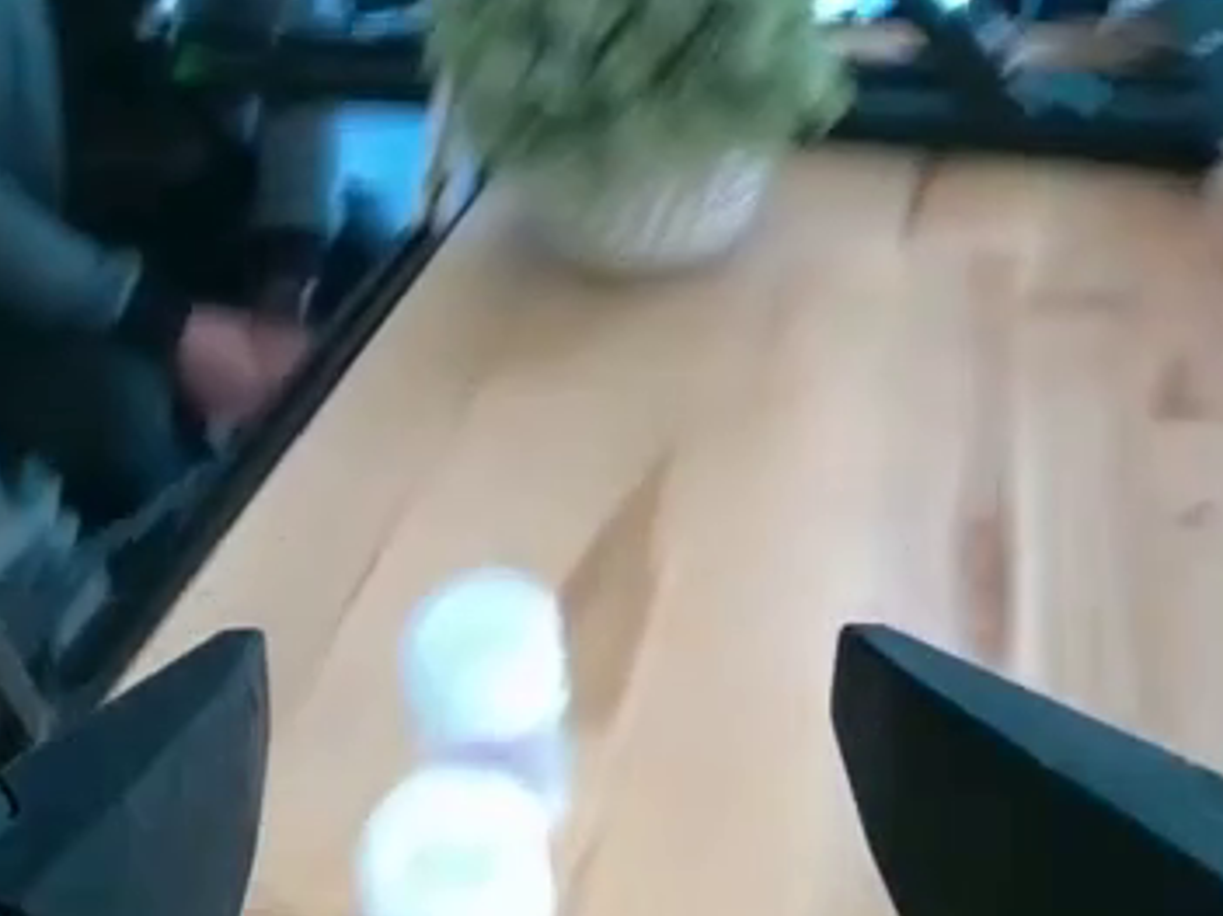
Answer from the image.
Does the white cap located at (482, 649) fit in 0.02 m of space side to side?
nope
Please report the distance between the lens and the white cap located at (482, 649). Report lengths in meters. Roughly is fine.
Approximately 0.23 m.
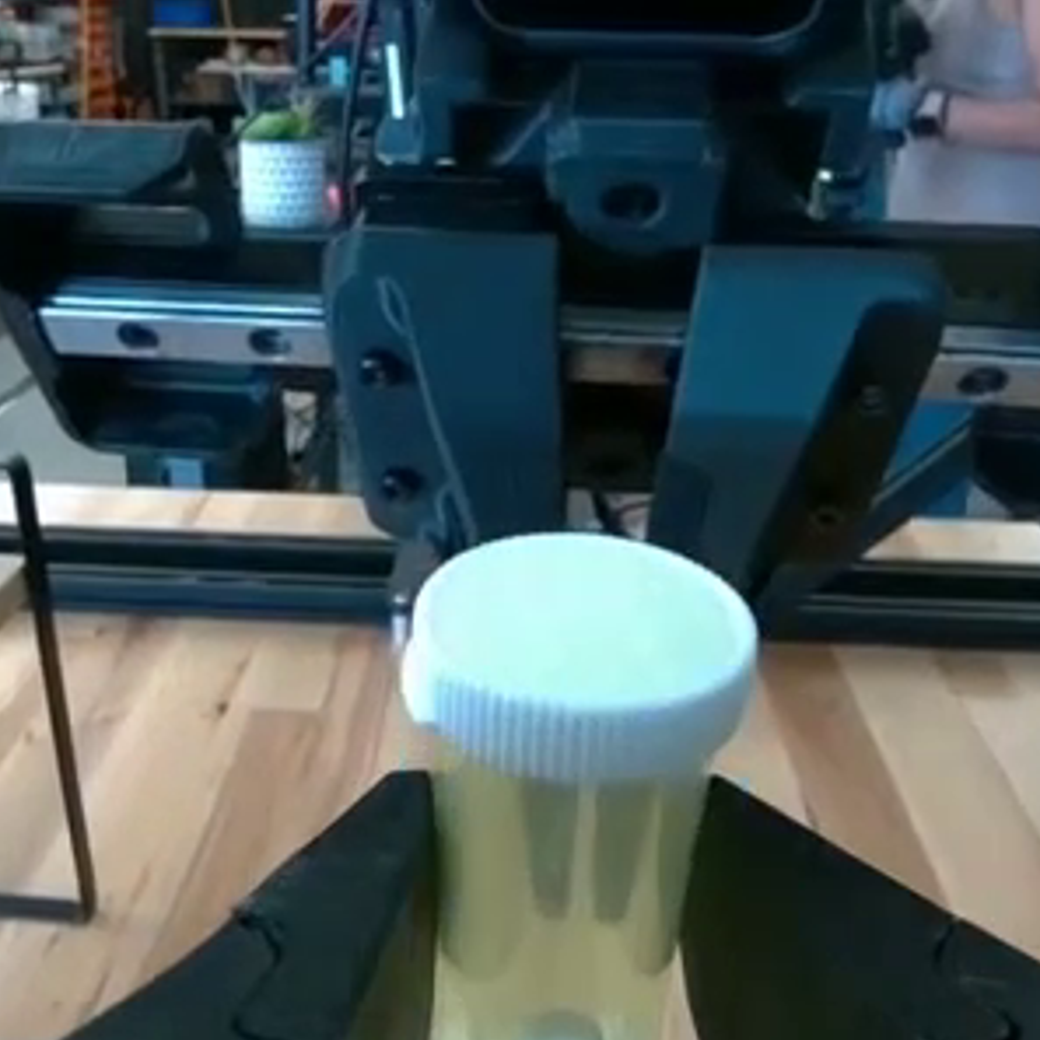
Please report the distance between the lens and the white cap located at (583, 642). Report lengths in meters. Roughly is fine.
Approximately 0.09 m.
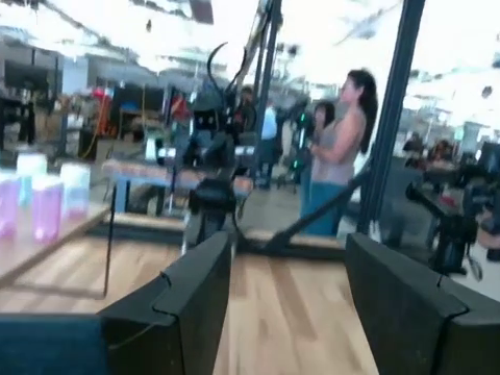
Please report the distance between the lens and the pink bottle located at (47, 183). Report lengths in meters. Roughly is fine.
Approximately 0.32 m.
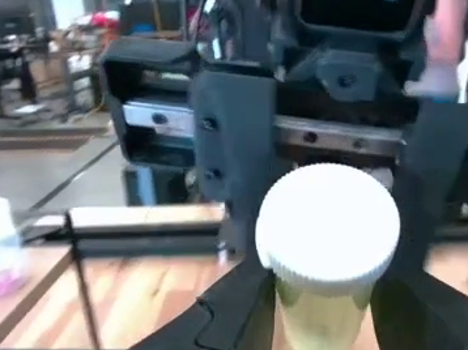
Please report the distance between the lens and the white cap located at (330, 220). Report lengths in meters. Roughly is fine.
Approximately 0.09 m.
